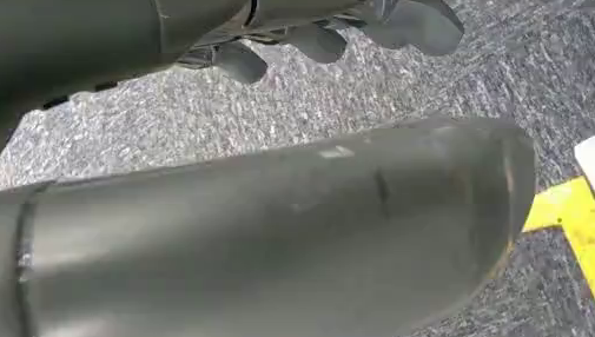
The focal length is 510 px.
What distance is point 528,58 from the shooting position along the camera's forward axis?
2.067 feet

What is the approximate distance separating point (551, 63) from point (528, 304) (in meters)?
0.300

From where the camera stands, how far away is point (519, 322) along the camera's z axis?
60.5 cm

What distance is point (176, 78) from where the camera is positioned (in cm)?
94.4

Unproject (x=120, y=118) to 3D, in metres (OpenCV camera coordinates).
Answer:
(-0.347, -0.099, 1.006)

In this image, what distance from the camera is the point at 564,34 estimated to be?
0.610 m

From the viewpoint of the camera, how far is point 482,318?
0.628 m

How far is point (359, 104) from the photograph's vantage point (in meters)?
0.749

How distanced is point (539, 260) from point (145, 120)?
0.720 m

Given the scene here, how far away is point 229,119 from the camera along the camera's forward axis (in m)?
0.871

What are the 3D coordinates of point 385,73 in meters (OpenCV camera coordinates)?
(0.129, -0.138, 0.732)

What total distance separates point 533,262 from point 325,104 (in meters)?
0.368

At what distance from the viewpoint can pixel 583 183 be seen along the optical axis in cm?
58.3

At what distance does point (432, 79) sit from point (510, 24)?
4.76 inches

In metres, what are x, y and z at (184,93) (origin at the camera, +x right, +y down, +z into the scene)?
(-0.205, -0.136, 0.929)

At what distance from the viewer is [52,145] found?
3.637 feet
